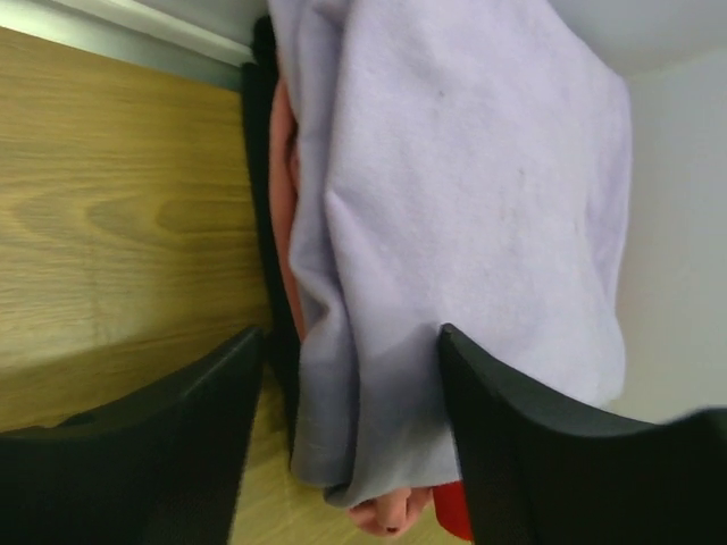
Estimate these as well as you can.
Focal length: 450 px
farther from viewpoint the surface at (693, 305) vs the surface at (527, 165) = The surface at (693, 305).
distance from camera to the surface at (88, 327) = 14.5 cm.
the surface at (499, 447) camera depth = 8.4 cm.
the surface at (144, 377) depth (from camera) = 15.6 cm.
relative depth the surface at (608, 235) wrt the surface at (222, 253) = 7.2 cm.
